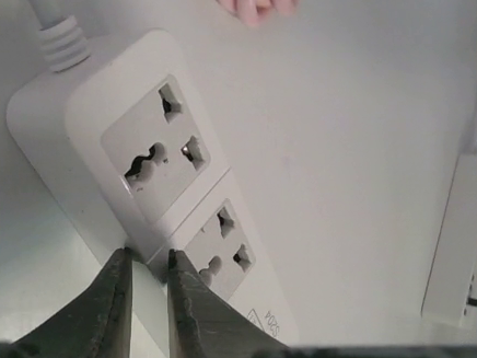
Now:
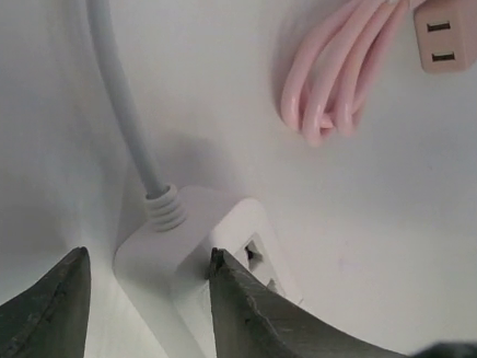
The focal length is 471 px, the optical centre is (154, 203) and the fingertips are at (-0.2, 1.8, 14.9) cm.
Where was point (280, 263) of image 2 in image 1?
[205, 124]
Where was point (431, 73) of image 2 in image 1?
out of view
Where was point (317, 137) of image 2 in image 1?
[254, 17]
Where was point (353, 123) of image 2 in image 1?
[292, 1]
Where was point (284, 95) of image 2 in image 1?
out of view
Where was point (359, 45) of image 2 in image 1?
out of view
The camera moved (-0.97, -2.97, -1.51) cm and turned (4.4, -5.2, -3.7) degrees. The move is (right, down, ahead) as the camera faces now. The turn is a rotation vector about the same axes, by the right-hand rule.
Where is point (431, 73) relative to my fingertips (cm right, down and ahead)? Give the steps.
In image 1: out of view, so can't triangulate
Depth ~ 28.5 cm
Right of the camera = (x - centre x) * depth / focal length = (431 - 154) * 28.5 / 471 = 16.8 cm
Down from the camera = (y - centre y) * depth / focal length = (73 - 203) * 28.5 / 471 = -7.9 cm
Offset = (right, down, depth) - fingertips = (16.8, -7.9, 28.5) - (-0.2, 1.8, 14.9) = (17.0, -9.7, 13.6) cm
Between the fingers? no
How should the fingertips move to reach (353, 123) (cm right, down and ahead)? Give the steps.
In image 1: (292, 1)
Lens distortion: small
Without the rotation = (292, 1) rotated by (-4.4, 5.2, 3.7) degrees = (347, 47)
Disparity in y = 47 - 123 = -76 px
Pixels from centre = 47 - 203 = -156 px
Depth = (focal length * move down - pixels from centre * move ahead) / disparity = (471 * (-2.97) - (-156) * (-1.51)) / (-76) = (-1398.87 - 235.56) / (-76) = -1634.43 / (-76) = 21.5 cm
Right of the camera = (x - centre x) * depth / focal length = (353 - 154) * 21.5 / 471 = 9.1 cm
Down from the camera = (y - centre y) * depth / focal length = (123 - 203) * 21.5 / 471 = -3.7 cm
Offset = (right, down, depth) - fingertips = (9.1, -3.7, 21.5) - (-0.2, 1.8, 14.9) = (9.3, -5.5, 6.6) cm
Between the fingers? no
